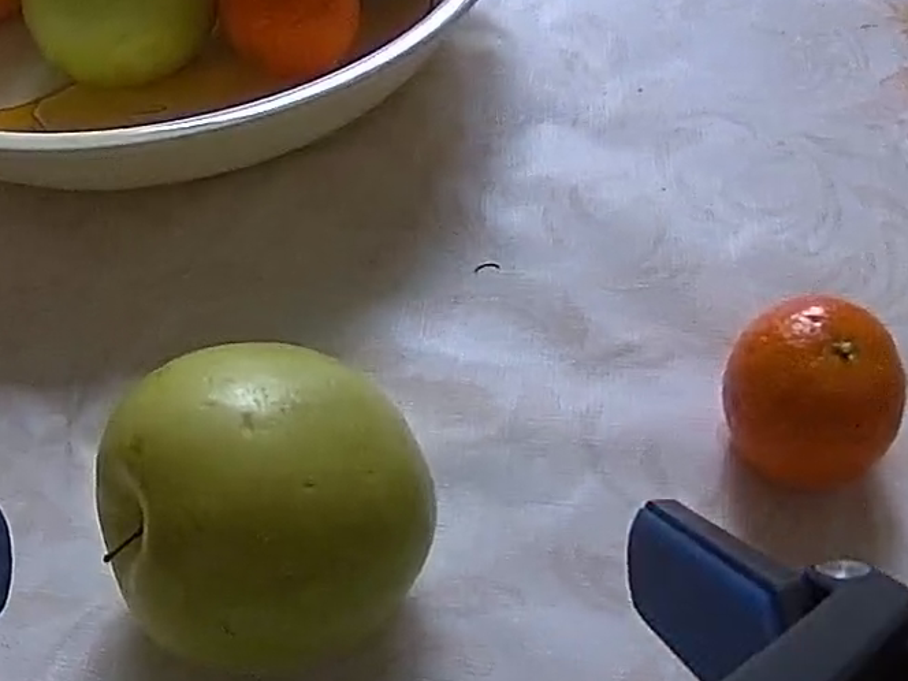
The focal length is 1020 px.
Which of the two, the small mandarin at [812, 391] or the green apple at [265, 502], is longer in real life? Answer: the green apple
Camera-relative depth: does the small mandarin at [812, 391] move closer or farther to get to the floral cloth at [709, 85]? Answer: farther
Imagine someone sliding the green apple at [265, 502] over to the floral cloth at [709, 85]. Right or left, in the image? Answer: right
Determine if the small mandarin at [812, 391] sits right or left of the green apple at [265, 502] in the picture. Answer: right
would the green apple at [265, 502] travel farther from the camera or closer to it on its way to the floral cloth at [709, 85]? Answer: farther
